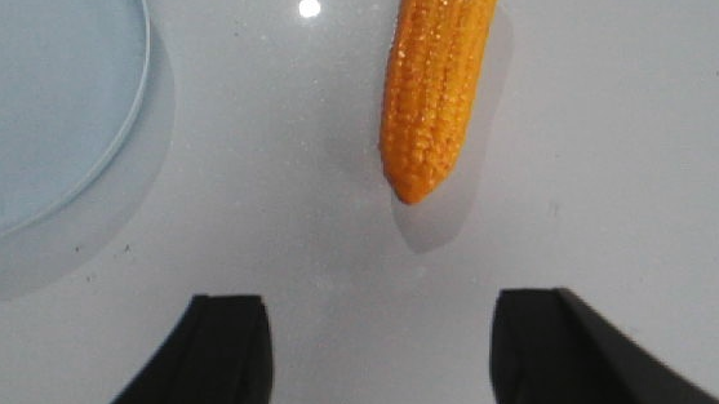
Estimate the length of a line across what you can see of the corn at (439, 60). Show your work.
Real size: about 4.1 cm
Endpoints: (391, 48), (479, 70)
Size in pixels = sqrt((479 - 391)^2 + (70 - 48)^2) = 91 px
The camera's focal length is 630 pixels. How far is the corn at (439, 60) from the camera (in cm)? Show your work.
Depth = focal length * real size / size in pixels = 630 * 4.1 / 91 = 28.4 cm
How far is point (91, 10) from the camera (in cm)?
33.8
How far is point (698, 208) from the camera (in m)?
0.292
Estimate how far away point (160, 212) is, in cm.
30.3
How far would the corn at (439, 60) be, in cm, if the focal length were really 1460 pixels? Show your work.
Depth = focal length * real size / size in pixels = 1460 * 4.1 / 91 = 65.8 cm
